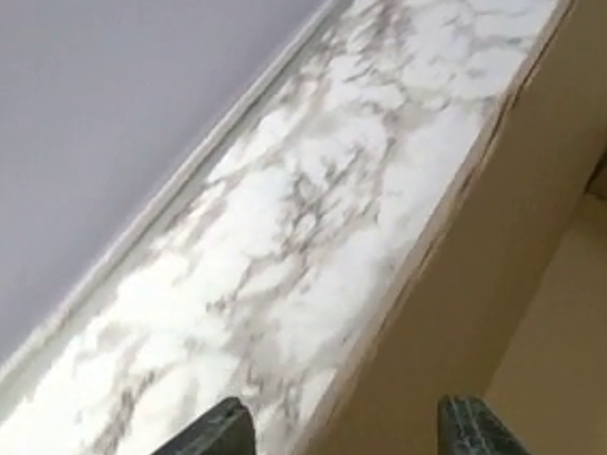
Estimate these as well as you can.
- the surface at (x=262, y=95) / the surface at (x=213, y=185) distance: 121 mm
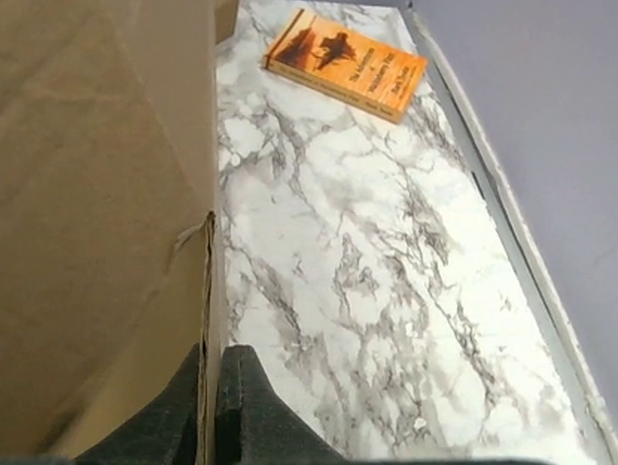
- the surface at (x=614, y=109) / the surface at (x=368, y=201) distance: 228 mm
